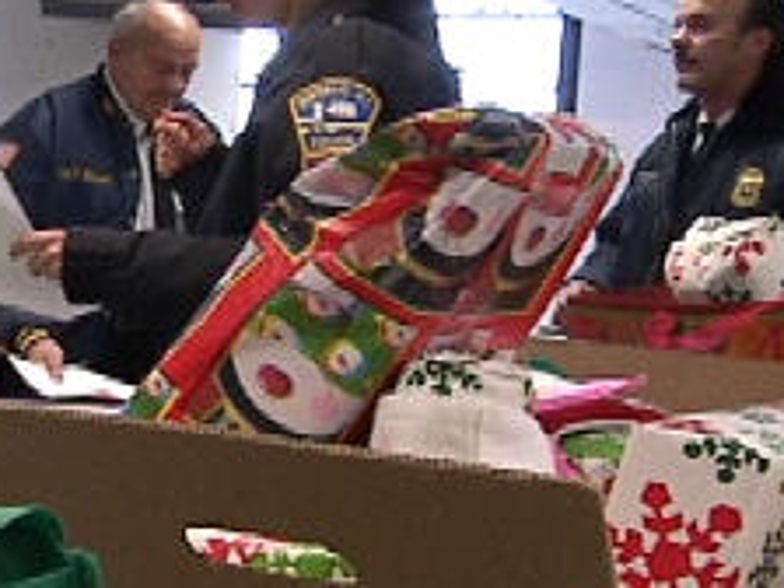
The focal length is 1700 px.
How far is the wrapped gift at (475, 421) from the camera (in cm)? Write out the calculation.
Endpoints: (369, 432), (558, 459)
True size ≈ 9.0 cm
Apparent size = √((558 − 369)² + (459 − 432)²) = 191 px
Distance = focal length × true size ÷ apparent size = 1700 × 9.0 ÷ 191 = 80.1 cm
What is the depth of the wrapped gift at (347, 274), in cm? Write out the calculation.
Endpoints: (132, 413), (609, 139)
True size ≈ 27.7 cm
Apparent size = √((609 − 132)² + (413 − 139)²) = 550 px
Distance = focal length × true size ÷ apparent size = 1700 × 27.7 ÷ 550 = 85.6 cm
